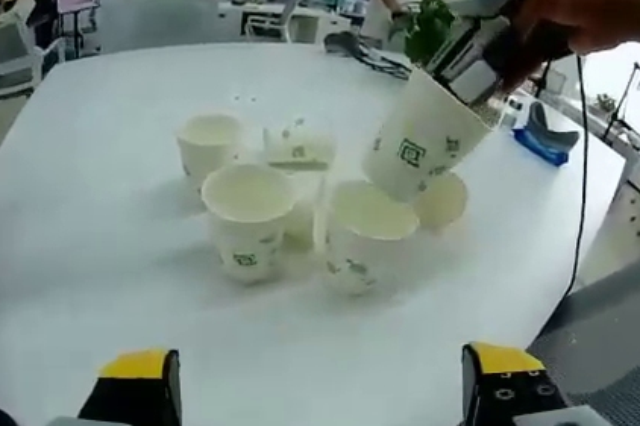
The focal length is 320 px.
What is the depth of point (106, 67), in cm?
69.2
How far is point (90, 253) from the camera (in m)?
0.251
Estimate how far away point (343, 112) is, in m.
0.621
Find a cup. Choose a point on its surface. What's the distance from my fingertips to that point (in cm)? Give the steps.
Where the fingertips would meet: at (313, 328), depth ≈ 12.4 cm
Cup: at (247, 199), depth ≈ 24.6 cm
Forward = object depth - fingertip depth = 24.6 - 12.4 = 12.2 cm
Right of the fingertips ≈ -5.3 cm
Down from the fingertips ≈ -5.4 cm
Straight-line distance = sqrt(forward^2 + right^2 + down^2) = sqrt(12.2^2 + (-5.3)^2 + (-5.4)^2) = 14.4 cm
